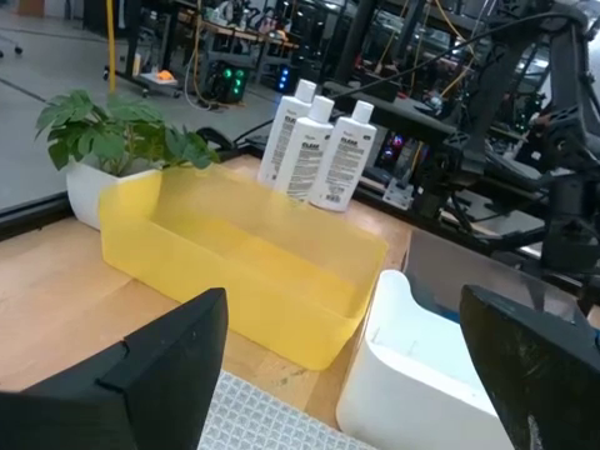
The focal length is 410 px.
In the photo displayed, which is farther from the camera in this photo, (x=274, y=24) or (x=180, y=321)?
(x=274, y=24)

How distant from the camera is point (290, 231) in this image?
47.7 cm

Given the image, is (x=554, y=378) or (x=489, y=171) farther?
(x=489, y=171)

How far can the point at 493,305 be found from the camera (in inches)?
3.51

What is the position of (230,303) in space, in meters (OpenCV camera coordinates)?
(-0.058, 0.065, 0.338)

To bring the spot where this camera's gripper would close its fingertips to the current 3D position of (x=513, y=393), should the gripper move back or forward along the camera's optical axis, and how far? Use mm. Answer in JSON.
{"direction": "back", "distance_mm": 26}

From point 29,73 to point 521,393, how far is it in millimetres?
4449

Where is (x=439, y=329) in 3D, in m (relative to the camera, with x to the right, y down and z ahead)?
(0.126, 0.094, 0.363)

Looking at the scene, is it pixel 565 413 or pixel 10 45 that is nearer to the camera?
pixel 565 413

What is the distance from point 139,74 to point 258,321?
434.2cm

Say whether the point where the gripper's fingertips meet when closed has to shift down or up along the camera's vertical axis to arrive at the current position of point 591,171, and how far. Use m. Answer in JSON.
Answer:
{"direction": "up", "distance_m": 0.087}

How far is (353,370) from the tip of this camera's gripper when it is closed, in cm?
17.3

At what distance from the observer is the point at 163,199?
432 millimetres

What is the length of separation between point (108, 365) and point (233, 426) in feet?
0.681

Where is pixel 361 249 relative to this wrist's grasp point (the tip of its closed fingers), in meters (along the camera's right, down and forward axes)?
(0.059, 0.008, 0.351)

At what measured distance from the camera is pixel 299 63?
158.29 inches

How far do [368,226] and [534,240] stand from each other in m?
0.302

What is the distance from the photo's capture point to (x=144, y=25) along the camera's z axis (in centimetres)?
401.6

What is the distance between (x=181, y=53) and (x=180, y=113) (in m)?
0.892

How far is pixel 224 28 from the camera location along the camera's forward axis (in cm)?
394.3

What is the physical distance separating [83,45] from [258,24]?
2.539m

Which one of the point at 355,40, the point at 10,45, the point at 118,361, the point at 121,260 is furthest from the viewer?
the point at 10,45

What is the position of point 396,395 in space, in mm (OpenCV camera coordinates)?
(59, 103, 242)

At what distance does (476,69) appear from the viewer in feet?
2.200

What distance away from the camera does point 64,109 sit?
0.356 m

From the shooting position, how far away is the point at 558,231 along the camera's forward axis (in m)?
0.501

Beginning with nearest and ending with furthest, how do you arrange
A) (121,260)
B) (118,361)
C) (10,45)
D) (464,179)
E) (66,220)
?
(118,361), (121,260), (66,220), (464,179), (10,45)
